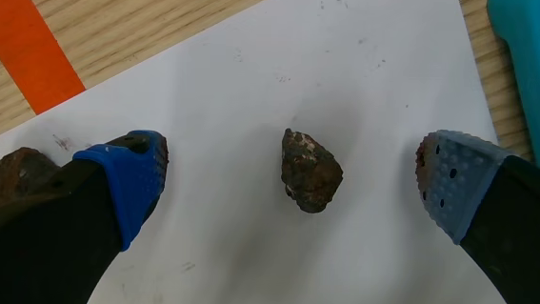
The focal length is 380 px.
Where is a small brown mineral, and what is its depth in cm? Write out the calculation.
Position in the image: (312, 169)
Opposite edges: (282, 154), (333, 194)
Size in pixels = √((333 − 282)² + (194 − 154)²) = 65 px
Actual size ≈ 2.0 cm
Distance from the camera = focal length × actual size ÷ size in pixels = 380 × 2.0 ÷ 65 = 11.7 cm
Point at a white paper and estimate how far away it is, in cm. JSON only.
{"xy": [352, 52], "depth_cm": 11.8}
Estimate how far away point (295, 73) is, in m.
0.12
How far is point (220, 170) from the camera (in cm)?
13.0
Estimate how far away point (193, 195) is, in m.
0.13
